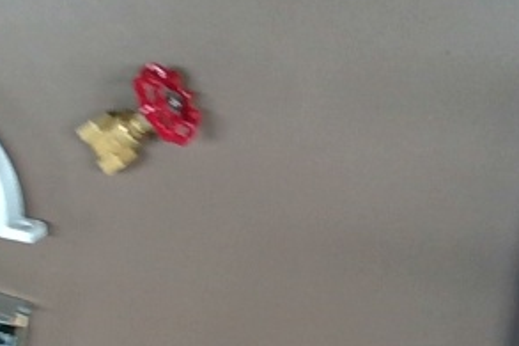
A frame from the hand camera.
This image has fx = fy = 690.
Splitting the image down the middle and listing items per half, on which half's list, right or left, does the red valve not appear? right
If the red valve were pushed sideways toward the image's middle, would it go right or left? right
